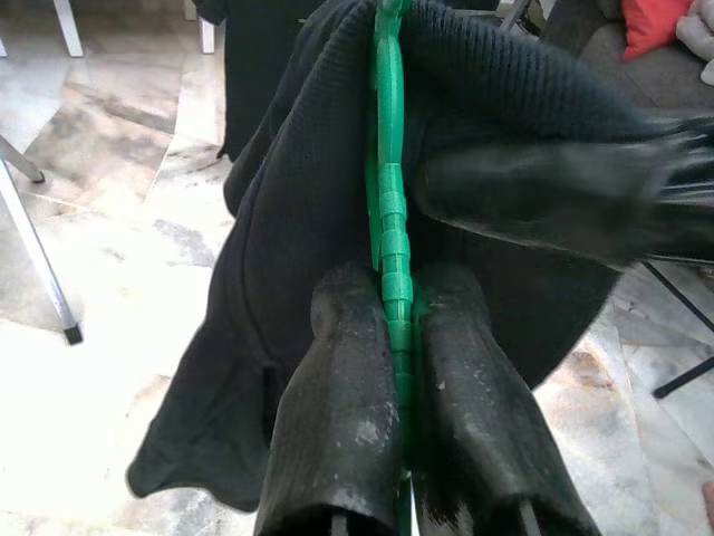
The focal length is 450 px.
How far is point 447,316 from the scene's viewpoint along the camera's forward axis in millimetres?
72

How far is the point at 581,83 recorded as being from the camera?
9.1 cm

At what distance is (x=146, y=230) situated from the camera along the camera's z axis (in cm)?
96.0

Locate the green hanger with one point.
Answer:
[392, 279]

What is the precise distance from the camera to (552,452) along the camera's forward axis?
0.061 m

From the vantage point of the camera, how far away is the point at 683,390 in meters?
1.029

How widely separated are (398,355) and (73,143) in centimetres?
125.5

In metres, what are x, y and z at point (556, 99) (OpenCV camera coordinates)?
(0.041, -0.036, 0.092)

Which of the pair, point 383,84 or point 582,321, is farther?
point 582,321

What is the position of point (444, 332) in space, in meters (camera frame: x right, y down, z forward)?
(0.013, 0.009, 0.067)

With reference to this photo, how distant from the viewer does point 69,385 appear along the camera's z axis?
0.749 metres

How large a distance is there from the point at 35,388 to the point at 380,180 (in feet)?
2.824

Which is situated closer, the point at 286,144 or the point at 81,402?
the point at 286,144

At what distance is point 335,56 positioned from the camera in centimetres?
10.6

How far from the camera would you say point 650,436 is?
94.0 centimetres

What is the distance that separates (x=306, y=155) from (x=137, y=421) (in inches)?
30.35

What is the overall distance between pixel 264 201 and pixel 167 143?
115.0cm
